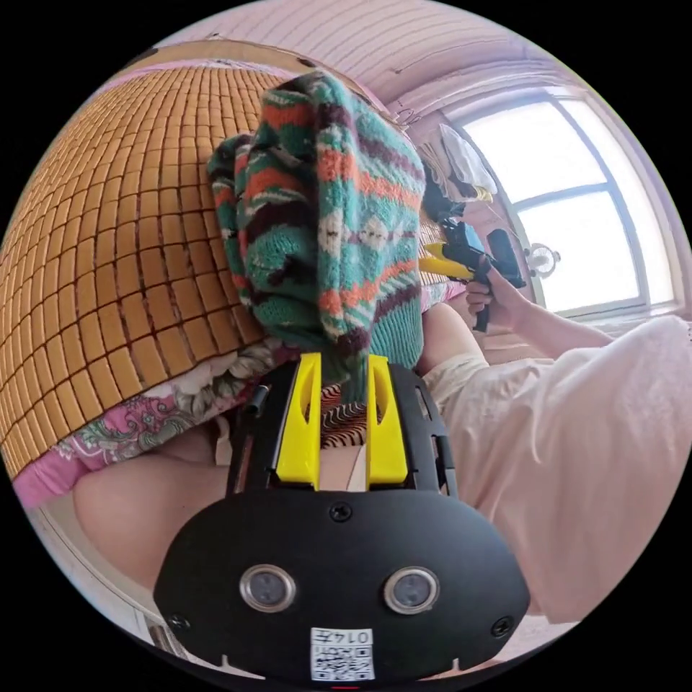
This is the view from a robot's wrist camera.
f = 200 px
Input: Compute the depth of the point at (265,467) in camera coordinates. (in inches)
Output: It's roughly 2.4 inches from the lens.
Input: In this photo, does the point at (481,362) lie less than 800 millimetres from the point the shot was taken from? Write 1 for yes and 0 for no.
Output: 1
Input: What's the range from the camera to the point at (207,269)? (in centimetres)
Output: Around 17.6 centimetres.
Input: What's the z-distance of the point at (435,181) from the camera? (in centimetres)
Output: It's roughly 59.4 centimetres from the lens.
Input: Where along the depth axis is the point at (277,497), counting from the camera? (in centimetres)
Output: The depth is 4.7 centimetres.
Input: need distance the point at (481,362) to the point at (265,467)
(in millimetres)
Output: 494 millimetres or so.
